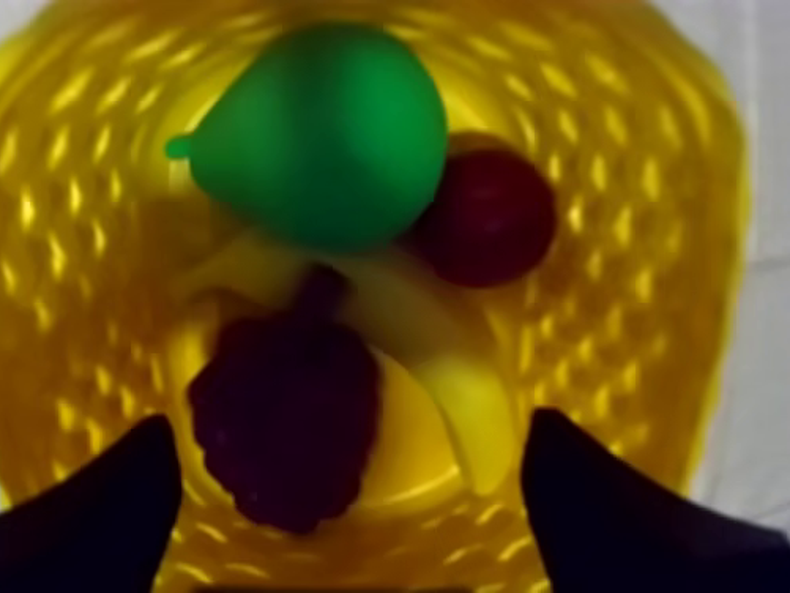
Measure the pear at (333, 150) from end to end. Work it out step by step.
Actual span ≈ 6.3 cm
Endpoints: (251, 63), (408, 228)
Apparent span = √((408 − 251)² + (228 − 63)²) = 228 px
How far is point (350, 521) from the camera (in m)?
0.253
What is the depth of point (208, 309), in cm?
21.2
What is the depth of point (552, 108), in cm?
17.7
